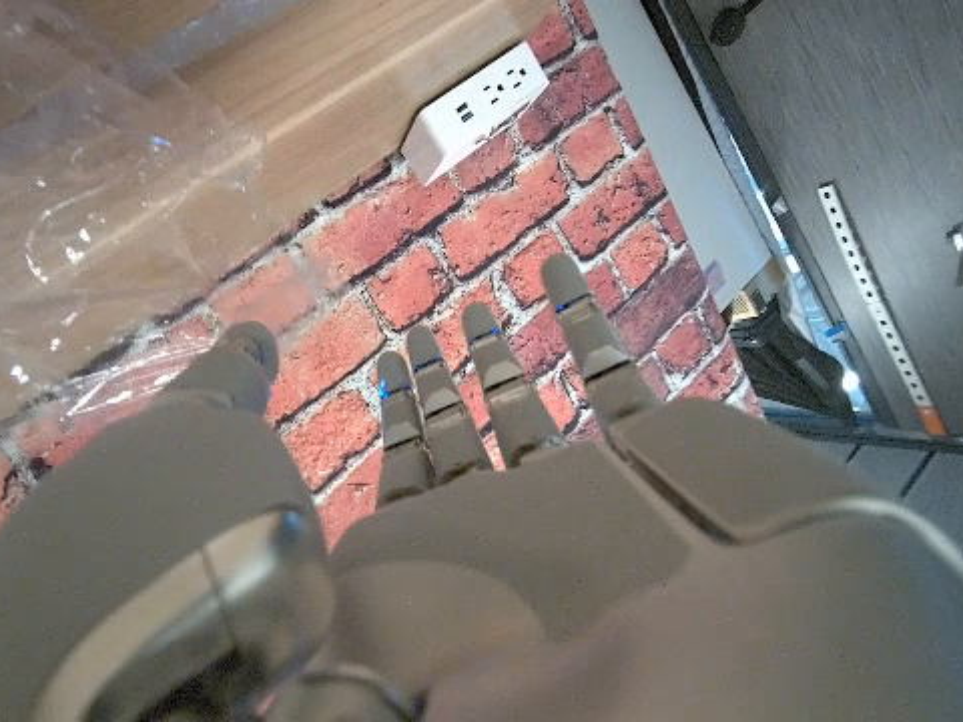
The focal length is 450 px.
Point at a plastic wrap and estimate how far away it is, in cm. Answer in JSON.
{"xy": [19, 199], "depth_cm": 17.5}
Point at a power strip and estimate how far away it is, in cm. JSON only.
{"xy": [464, 117], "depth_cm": 40.5}
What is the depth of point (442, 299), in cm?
49.1
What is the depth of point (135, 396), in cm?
40.1
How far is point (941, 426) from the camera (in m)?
1.409
